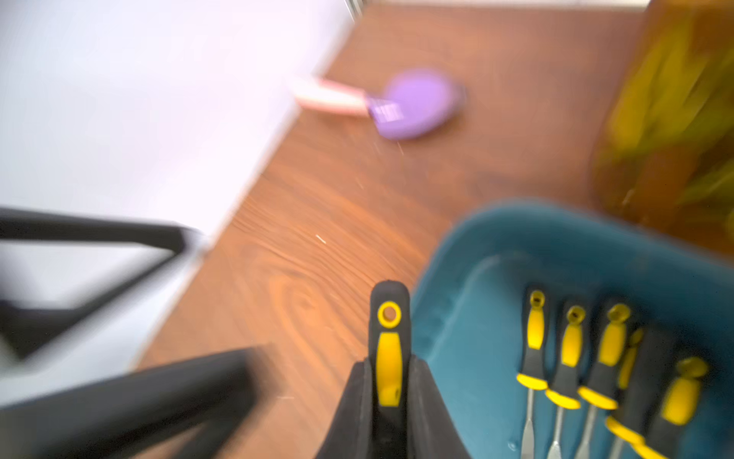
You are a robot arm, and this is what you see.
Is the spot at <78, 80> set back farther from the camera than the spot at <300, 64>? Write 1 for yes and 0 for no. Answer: 0
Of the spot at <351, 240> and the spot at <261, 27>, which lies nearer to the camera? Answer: The spot at <351, 240>.
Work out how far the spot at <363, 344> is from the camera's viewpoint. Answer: About 0.235m.
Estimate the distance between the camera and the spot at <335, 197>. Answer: About 0.312m.
